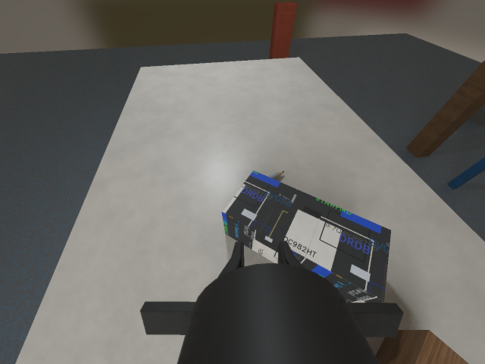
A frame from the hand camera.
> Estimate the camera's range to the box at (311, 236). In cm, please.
22.2 cm
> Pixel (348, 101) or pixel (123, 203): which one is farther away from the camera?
pixel (348, 101)
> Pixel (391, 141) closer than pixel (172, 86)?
nope
